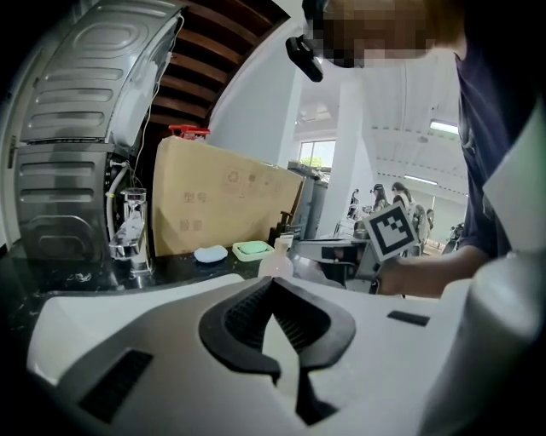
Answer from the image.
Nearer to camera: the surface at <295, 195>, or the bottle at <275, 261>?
The bottle at <275, 261>.
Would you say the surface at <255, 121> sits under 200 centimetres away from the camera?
Yes.
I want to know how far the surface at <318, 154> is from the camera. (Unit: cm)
Around 357.0 centimetres.
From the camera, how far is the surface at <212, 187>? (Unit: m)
Around 0.307 metres.
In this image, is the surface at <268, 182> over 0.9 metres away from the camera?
No.
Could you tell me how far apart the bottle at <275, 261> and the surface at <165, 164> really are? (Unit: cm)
Around 31.8 centimetres.
